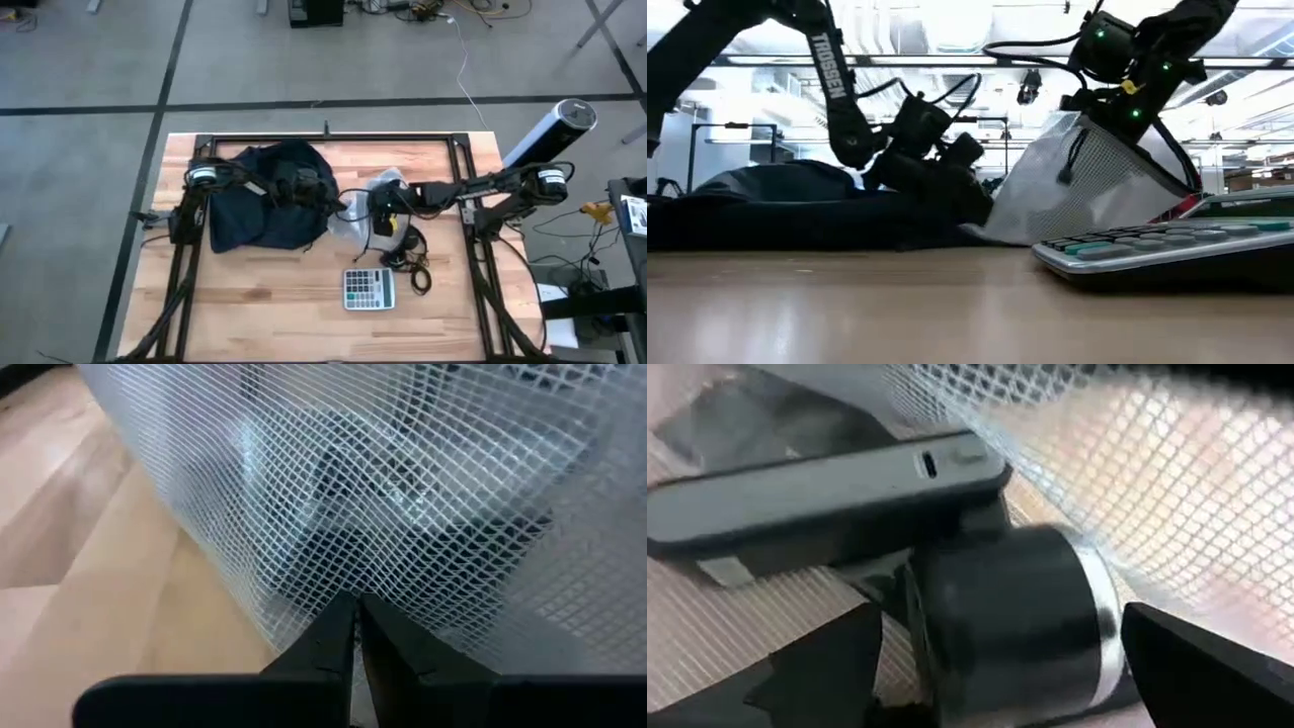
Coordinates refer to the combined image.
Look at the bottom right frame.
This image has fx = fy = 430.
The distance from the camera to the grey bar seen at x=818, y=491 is 4 inches.
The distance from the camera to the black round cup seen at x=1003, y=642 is 4 inches.
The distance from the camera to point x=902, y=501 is 4 inches.
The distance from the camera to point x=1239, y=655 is 3 inches.
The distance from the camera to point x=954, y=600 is 4 inches.
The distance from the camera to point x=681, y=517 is 4 inches.
